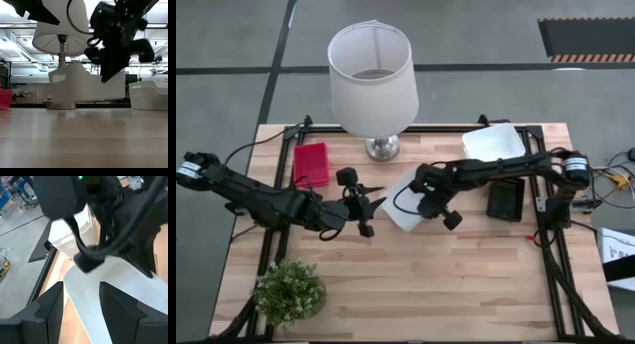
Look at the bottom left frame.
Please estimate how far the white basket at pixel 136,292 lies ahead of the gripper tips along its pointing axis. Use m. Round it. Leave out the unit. 0.18
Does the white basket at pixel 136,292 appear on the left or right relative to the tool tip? right
